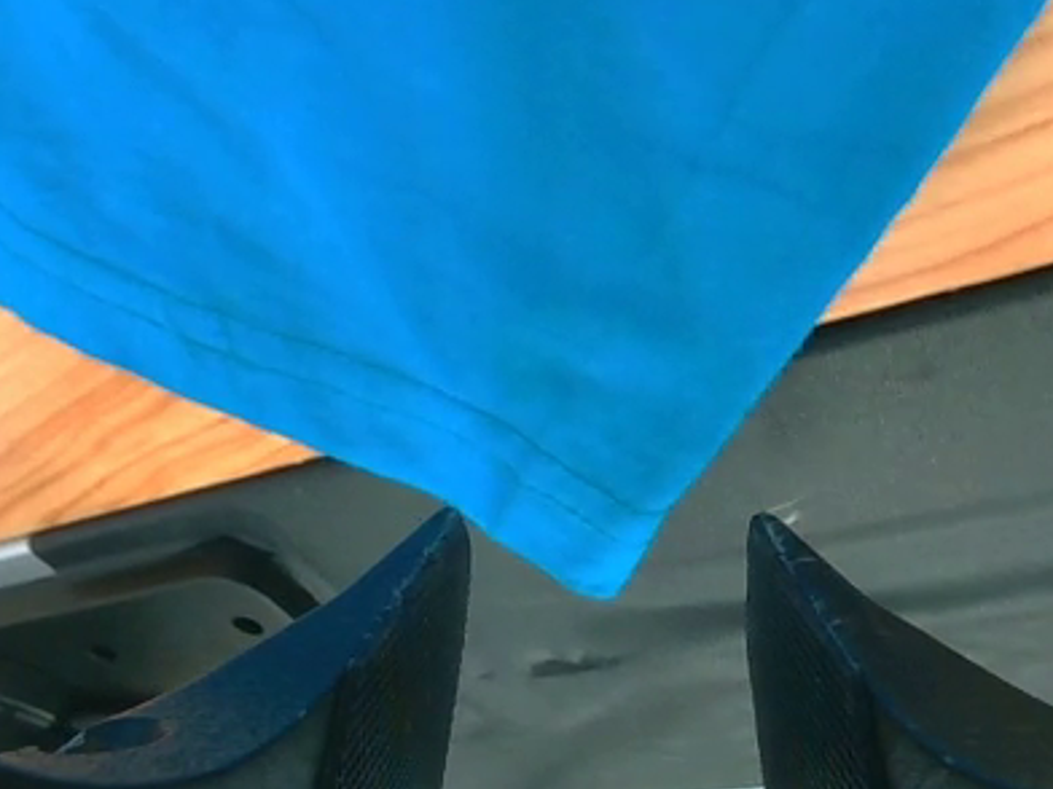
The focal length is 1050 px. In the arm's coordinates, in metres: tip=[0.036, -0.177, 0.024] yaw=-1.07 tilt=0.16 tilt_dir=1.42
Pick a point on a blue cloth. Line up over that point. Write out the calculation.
Blue cloth: at (447, 111)
Where the gripper would land: (620, 449)
Offset right in the image: about -0.022 m
Offset up in the image: about 0.056 m
Image right, in the arm's axes = (cos(yaw), sin(yaw)) = (cos(-1.07), sin(-1.07)) = (0.480, -0.877)
Image up, in the arm's axes = (-sin(yaw), cos(yaw)) = (0.877, 0.480)
Move = offset right * image right + offset up * image up = -0.022 * (0.480, -0.877) + 0.056 * (0.877, 0.480) = (0.039, 0.046) m
Target = tip + move = (0.036, -0.177) + (0.039, 0.046) = (0.075, -0.131) m
Length of the move = sqrt(0.039^2 + 0.046^2) = 0.060 m
Lined up already (within 0.02 m)? 0.060 >= 0.02, so no
